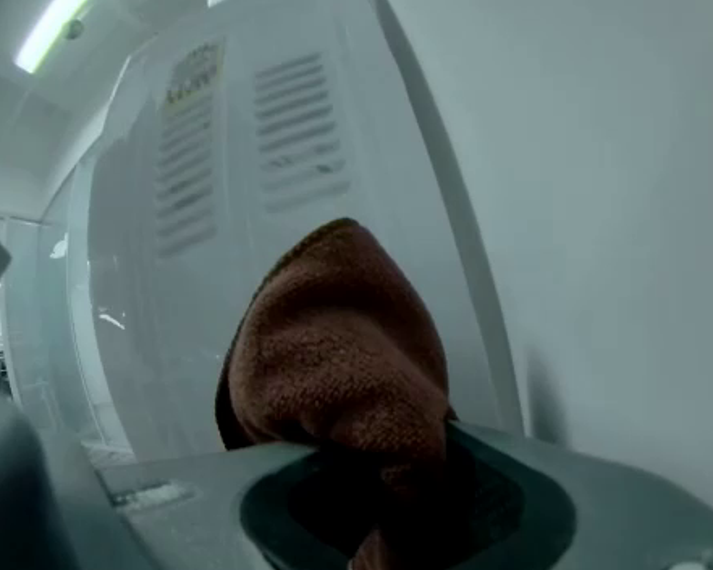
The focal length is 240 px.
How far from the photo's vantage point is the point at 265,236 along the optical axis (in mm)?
131

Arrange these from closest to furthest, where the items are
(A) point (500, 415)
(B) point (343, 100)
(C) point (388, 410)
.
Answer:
(C) point (388, 410) < (A) point (500, 415) < (B) point (343, 100)

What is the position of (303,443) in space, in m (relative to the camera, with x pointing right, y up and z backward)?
(-0.021, -0.056, -0.080)

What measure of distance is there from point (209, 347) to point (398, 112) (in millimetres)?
170

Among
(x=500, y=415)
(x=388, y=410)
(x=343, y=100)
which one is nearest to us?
(x=388, y=410)

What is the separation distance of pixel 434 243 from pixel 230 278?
110 millimetres

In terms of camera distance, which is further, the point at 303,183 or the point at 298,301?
the point at 303,183

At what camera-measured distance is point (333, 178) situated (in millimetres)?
126

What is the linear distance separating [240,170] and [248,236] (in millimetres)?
41

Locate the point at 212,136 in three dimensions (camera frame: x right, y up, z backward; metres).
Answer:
(-0.096, 0.095, -0.142)

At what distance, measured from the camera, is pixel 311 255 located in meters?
0.097

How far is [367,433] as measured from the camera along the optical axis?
73 millimetres

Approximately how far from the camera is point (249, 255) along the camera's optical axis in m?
0.132

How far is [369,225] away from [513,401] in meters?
0.117

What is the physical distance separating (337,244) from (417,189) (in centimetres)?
5.5

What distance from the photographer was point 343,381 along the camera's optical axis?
0.077 m

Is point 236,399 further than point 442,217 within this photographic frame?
No

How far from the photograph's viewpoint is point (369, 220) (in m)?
0.121

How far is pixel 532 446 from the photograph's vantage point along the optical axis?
0.056 m

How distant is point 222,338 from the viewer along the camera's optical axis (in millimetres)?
133

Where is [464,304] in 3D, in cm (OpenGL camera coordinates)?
(5.2, -0.9, -10.9)

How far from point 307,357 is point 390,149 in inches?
4.32
